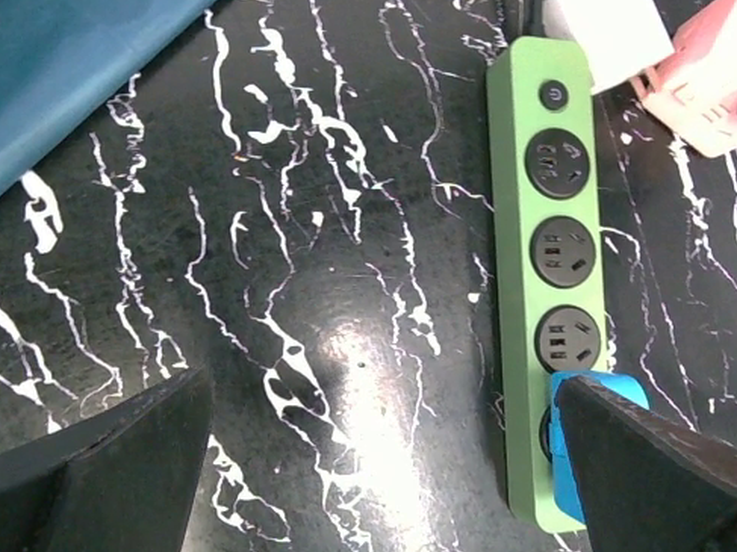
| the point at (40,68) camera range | 26.9 cm |
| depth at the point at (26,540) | 7.3 cm |
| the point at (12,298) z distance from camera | 26.3 cm |
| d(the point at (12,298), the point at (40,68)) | 10.1 cm |
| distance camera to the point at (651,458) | 9.6 cm |
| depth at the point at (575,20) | 31.0 cm |
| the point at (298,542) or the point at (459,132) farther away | the point at (459,132) |
